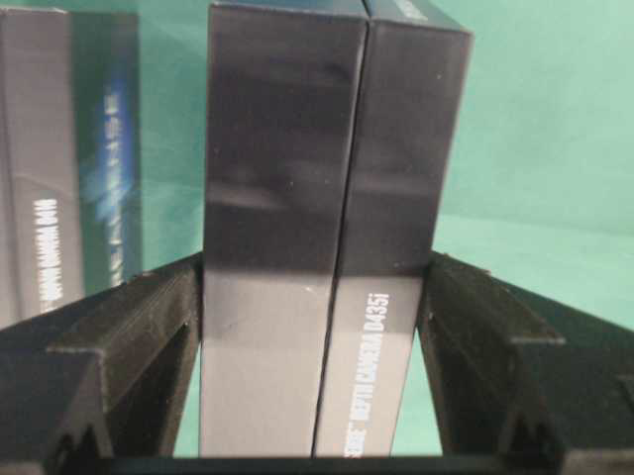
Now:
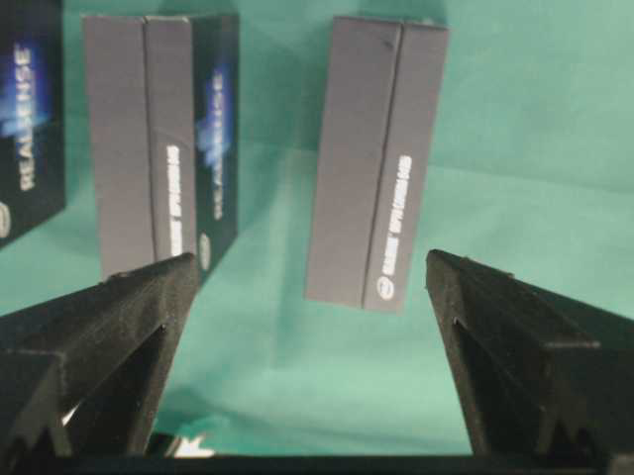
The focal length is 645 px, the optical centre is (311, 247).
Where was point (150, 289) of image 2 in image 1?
on the gripper
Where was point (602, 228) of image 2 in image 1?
[600, 279]
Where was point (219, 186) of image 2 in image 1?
[117, 247]
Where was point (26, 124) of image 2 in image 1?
out of view
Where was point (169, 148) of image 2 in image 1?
[40, 203]
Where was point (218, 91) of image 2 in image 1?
[112, 116]
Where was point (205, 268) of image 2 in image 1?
hidden
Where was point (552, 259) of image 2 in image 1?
hidden
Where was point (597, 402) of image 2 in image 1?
on the gripper
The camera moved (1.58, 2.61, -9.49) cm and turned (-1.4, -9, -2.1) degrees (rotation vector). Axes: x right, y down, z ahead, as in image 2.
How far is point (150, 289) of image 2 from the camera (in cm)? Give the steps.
Match in image 1: it moves with the camera, so can't triangulate
Depth ≈ 12.8 cm
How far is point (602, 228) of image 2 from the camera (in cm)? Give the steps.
Match in image 1: (600, 279)
Lens distortion: small
Corrected for the turn = (600, 279) rotated by (1.4, 9, 2.1) degrees = (730, 279)
Shift in x = 730 - 602 = 128 px
Pixels from centre = 730 - 311 = 419 px
Depth = (focal length * move right - pixels from centre * move ahead) / shift = (645 * 1.58 - 419 * (-9.49)) / 128 = (1019.1 - (-3976.31)) / 128 = 4995.41 / 128 = 39.0 cm
